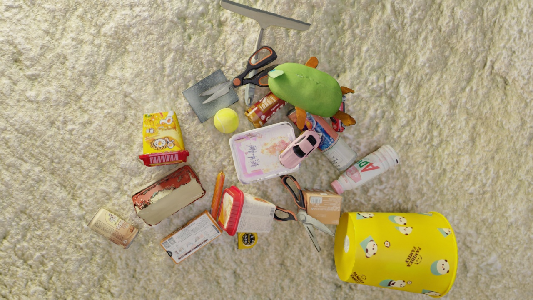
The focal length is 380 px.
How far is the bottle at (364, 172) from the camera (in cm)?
107.4
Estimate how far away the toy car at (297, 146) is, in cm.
98.8
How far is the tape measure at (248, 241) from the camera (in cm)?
105.3
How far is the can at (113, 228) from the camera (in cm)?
97.3
